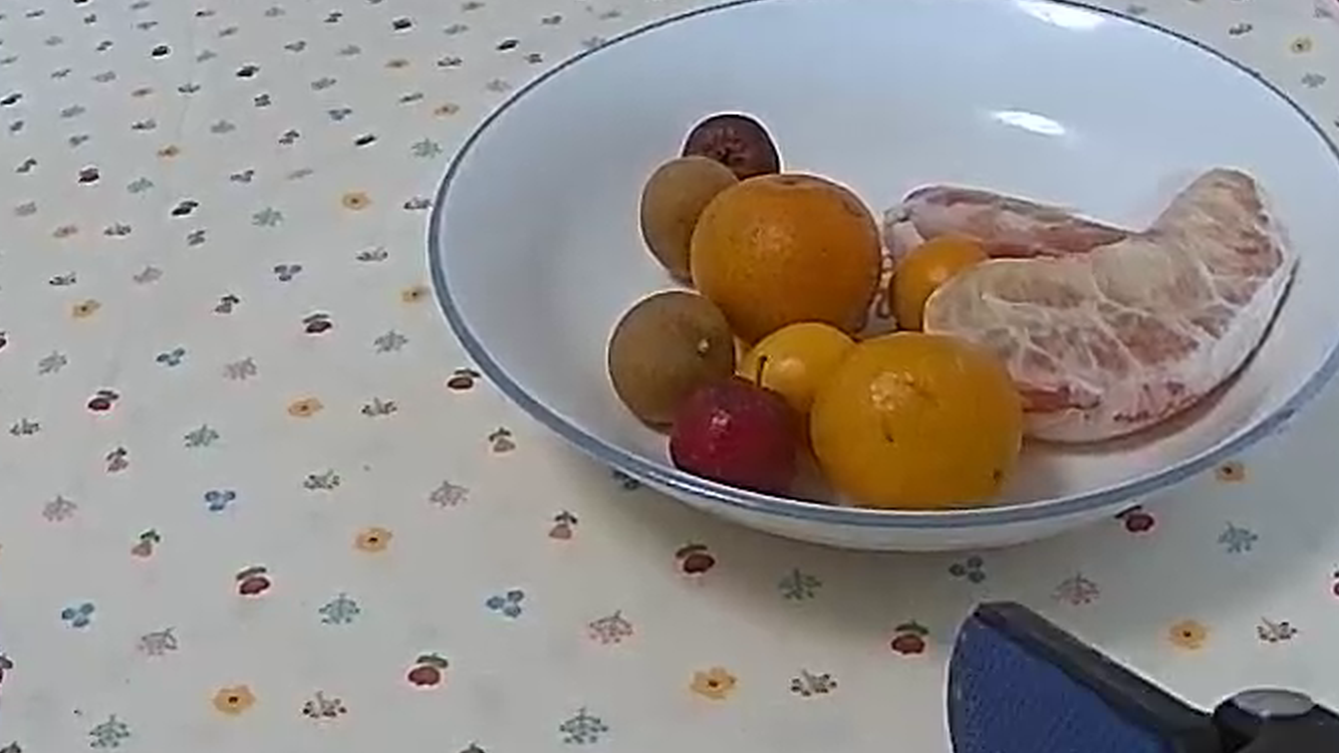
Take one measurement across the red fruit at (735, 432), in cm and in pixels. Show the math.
Real span ≈ 2.4 cm
Opposite edges: (675, 418), (800, 449)
Span in pixels = √((800 - 675)² + (449 - 418)²) = 129 px
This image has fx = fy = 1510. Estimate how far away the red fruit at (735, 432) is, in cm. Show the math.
Depth = focal length · real span / span in pixels = 1510 · 2.4 / 129 = 28.1 cm
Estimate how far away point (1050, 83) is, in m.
0.37
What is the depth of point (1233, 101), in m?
0.33
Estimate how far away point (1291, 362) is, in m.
0.27
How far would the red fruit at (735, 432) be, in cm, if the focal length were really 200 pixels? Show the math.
Depth = focal length · real span / span in pixels = 200 · 2.4 / 129 = 3.7 cm
